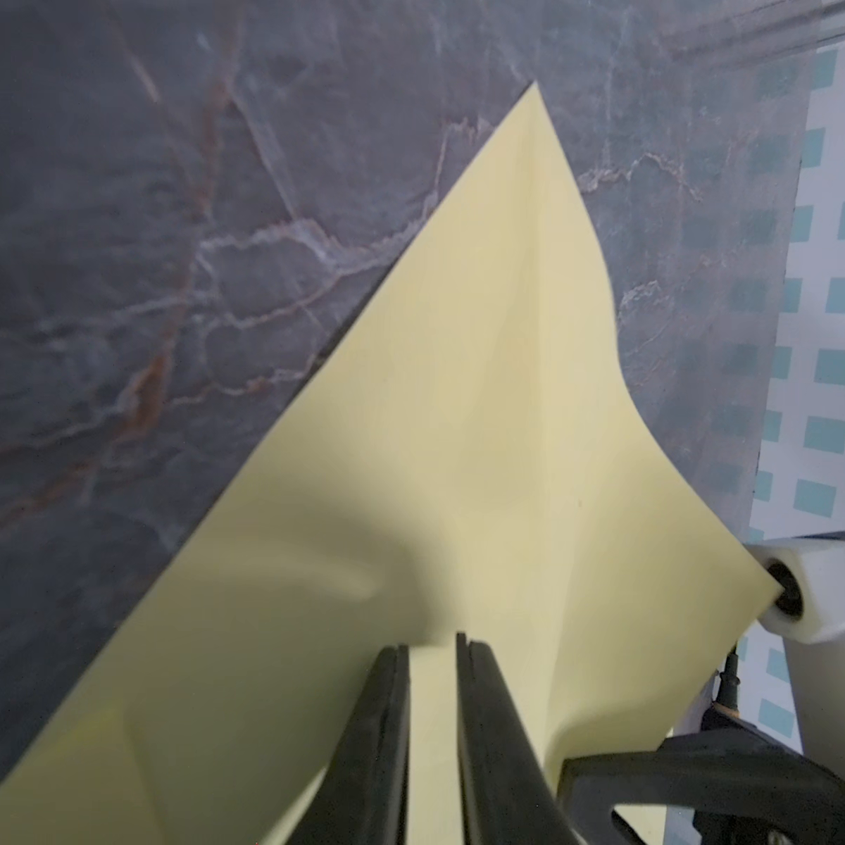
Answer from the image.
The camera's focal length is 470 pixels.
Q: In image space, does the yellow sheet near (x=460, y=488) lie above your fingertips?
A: Yes.
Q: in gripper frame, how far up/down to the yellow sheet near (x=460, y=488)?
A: 27 mm up.
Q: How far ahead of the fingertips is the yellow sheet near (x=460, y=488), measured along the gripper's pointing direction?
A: 23 mm.
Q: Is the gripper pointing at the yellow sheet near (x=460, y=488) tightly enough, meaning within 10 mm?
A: No.
